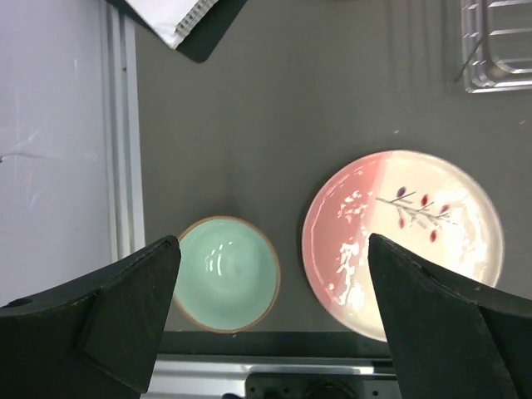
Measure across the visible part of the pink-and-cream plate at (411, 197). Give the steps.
Physical size ≈ 20.9 cm
Edges: (309, 281), (484, 193)
Size in the image = sqrt((484 - 309)^2 + (281 - 193)^2) = 196 px
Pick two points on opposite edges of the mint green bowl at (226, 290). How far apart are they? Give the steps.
Physical size ≈ 11.8 cm
Edges: (222, 331), (234, 218)
Size in the image = sqrt((234 - 222)^2 + (331 - 218)^2) = 114 px
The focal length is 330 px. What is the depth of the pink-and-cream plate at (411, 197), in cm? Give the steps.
Distance from the camera = focal length * physical size / size in the image = 330 * 20.9 / 196 = 35.2 cm
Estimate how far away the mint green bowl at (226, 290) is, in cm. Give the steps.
Distance from the camera = focal length * physical size / size in the image = 330 * 11.8 / 114 = 34.2 cm
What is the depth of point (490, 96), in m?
0.35
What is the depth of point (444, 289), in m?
0.08
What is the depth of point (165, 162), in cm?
41.2
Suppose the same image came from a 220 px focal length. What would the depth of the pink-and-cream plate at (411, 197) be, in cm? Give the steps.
Distance from the camera = focal length * physical size / size in the image = 220 * 20.9 / 196 = 23.5 cm
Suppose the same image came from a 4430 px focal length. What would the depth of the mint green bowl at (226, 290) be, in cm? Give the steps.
Distance from the camera = focal length * physical size / size in the image = 4430 * 11.8 / 114 = 458.5 cm
